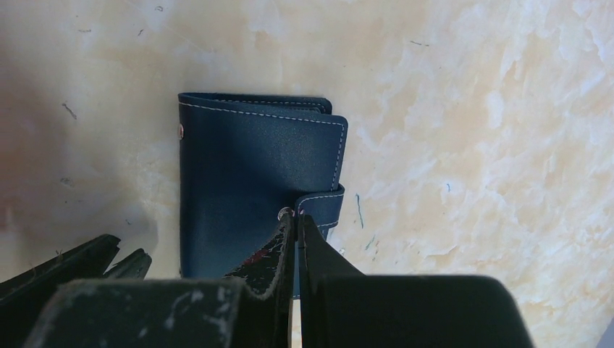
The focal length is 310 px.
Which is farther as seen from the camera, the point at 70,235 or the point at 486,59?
the point at 486,59

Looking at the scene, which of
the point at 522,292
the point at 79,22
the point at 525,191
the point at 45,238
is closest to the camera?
the point at 79,22

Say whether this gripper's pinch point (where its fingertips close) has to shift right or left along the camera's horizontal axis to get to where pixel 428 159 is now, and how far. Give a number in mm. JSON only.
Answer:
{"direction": "right", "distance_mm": 80}

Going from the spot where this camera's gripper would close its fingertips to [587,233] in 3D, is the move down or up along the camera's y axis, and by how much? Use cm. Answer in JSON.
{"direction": "down", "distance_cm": 3.2}

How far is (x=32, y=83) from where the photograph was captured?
12.1 cm

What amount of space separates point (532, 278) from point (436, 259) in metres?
0.121

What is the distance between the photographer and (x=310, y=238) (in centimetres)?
11.0

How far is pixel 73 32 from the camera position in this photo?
0.395ft

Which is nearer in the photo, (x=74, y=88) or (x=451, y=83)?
(x=74, y=88)

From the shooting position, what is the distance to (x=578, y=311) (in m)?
0.325

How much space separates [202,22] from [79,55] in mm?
50

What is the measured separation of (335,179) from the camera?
0.526ft

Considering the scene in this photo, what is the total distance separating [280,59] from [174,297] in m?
0.135

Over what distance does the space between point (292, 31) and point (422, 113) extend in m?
0.089

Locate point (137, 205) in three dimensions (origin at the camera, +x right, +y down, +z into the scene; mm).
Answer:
(-81, 14, 149)

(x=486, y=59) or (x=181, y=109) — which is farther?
(x=486, y=59)

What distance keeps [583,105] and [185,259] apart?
0.288 meters

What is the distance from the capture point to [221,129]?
0.136 meters

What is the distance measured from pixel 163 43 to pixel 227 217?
82mm

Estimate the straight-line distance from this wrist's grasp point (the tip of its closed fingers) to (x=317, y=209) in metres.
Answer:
0.015

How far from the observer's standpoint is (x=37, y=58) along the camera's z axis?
0.392 ft

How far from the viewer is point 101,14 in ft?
0.399

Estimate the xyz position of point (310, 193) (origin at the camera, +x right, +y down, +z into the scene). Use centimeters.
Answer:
(0.1, 0.9, 15.6)

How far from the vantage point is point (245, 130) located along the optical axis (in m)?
0.138

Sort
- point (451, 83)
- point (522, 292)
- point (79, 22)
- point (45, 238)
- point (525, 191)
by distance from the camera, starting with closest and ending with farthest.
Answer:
point (79, 22), point (45, 238), point (451, 83), point (525, 191), point (522, 292)

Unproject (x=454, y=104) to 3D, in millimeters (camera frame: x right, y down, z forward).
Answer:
(89, -43, 189)

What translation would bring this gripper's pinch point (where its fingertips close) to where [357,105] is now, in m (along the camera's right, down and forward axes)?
(0.031, -0.058, 0.020)
